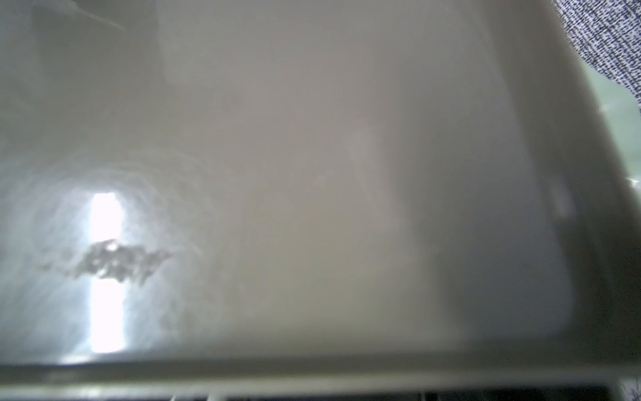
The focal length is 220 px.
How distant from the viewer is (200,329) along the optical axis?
75 mm

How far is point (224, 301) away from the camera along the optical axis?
65mm

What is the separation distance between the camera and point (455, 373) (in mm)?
65

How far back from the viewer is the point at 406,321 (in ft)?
0.30

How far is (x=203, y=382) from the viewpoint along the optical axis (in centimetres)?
8.1

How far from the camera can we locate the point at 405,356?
0.269ft

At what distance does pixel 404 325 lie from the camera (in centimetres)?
9.1

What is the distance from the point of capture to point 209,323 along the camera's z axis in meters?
0.08

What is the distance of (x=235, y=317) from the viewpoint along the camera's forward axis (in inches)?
2.54
